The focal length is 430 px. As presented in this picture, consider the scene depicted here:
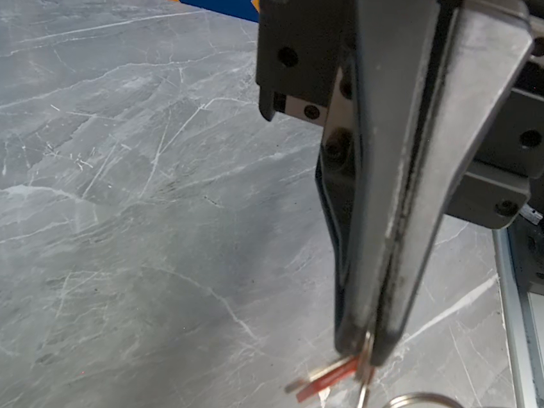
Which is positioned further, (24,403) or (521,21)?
(24,403)

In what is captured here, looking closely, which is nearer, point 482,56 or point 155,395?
point 482,56

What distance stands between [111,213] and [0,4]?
368mm

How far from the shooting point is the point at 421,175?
8.5 cm

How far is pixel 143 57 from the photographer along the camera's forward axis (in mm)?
513

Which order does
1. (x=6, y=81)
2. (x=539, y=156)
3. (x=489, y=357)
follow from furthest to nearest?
(x=6, y=81) > (x=489, y=357) > (x=539, y=156)

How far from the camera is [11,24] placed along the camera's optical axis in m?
0.537

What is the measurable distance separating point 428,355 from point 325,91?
20.1 centimetres

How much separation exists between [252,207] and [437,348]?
175 millimetres

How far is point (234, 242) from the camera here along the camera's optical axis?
0.330 meters

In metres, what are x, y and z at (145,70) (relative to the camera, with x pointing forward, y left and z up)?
(0.493, 0.128, 0.131)

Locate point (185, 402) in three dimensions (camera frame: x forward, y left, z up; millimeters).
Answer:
(246, 45, -103)

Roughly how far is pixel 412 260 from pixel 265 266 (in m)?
0.239

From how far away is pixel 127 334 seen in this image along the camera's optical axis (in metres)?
0.275

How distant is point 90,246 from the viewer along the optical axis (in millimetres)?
320

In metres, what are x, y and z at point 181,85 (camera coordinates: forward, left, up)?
(0.480, 0.089, 0.115)

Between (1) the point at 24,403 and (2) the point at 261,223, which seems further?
(2) the point at 261,223

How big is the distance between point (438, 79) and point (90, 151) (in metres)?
0.351

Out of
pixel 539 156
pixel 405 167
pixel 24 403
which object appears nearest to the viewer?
pixel 405 167

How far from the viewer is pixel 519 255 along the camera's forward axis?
0.326 metres

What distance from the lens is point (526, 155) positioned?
12.9 centimetres

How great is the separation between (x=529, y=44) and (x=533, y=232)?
0.982ft

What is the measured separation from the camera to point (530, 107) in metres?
0.119
